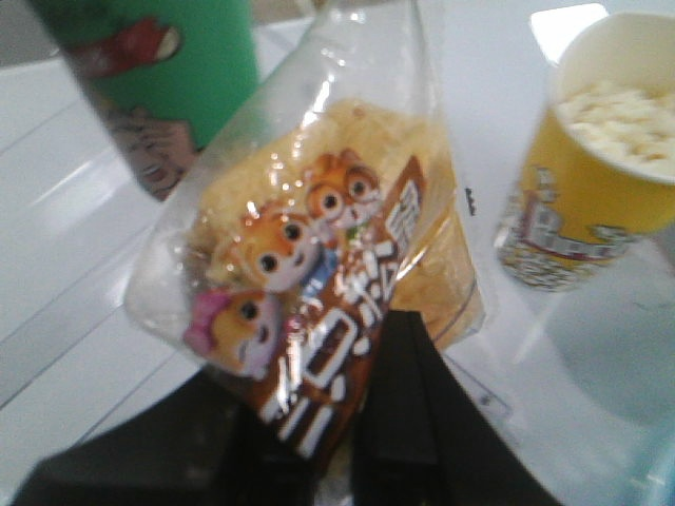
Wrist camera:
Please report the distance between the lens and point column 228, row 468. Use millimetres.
68
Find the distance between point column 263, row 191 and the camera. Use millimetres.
104
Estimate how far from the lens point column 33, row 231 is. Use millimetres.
452
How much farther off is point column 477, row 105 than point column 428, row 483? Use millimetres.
439
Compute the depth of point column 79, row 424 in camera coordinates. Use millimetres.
375
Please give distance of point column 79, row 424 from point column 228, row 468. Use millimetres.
369
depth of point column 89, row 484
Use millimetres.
62
